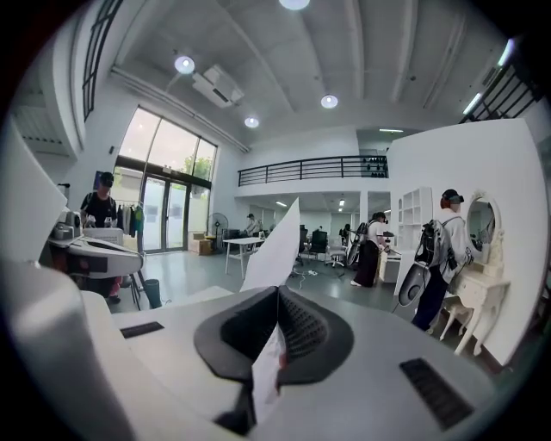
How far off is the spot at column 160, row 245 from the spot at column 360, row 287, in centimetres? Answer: They're about 631.4 centimetres apart.
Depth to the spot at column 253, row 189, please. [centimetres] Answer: Looks like 619.6 centimetres.
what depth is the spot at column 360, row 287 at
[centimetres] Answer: Close to 243.2 centimetres.
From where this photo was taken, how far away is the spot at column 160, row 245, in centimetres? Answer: It's about 381.0 centimetres away.
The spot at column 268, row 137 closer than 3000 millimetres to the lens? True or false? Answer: False.
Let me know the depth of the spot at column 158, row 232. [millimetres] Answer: Maybe 3774 millimetres.
